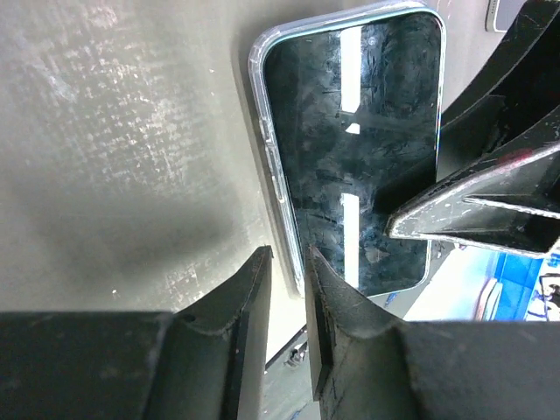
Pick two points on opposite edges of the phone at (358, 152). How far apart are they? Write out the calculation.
Actual span ≈ 7.5 cm
Edges: (270, 170), (438, 136)
Span in the image = √((438 - 270)² + (170 - 136)²) = 171 px
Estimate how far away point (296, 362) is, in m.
0.22
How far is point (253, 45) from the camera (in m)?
0.13
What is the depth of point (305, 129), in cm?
13.6
